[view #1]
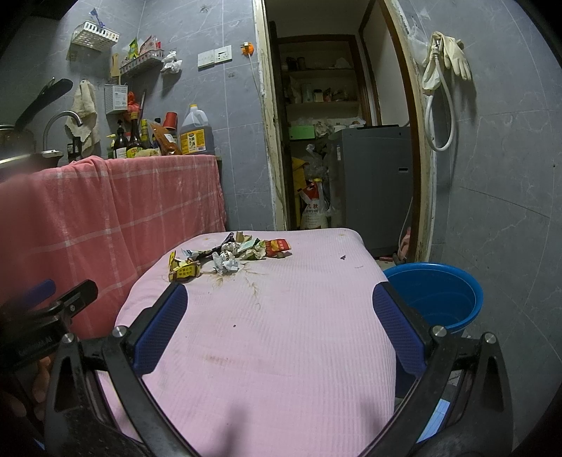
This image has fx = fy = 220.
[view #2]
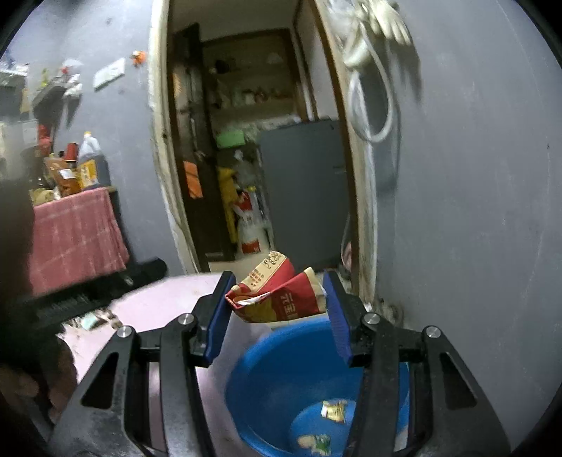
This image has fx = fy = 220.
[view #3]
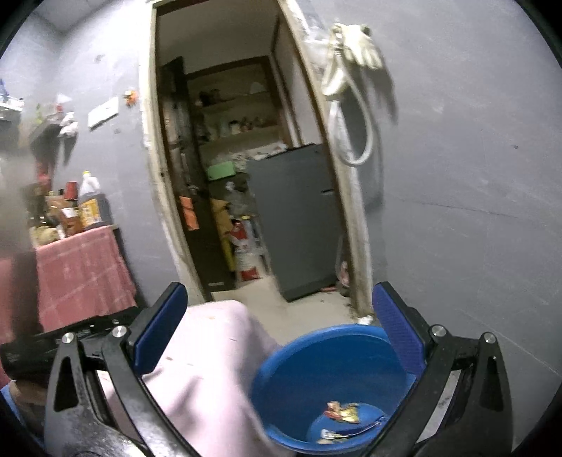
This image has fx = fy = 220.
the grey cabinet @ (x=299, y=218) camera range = 1181 mm
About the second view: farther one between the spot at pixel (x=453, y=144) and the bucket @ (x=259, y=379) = The spot at pixel (x=453, y=144)
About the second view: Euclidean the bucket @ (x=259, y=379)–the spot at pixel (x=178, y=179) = 719 mm
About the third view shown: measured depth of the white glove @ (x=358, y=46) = 455 mm
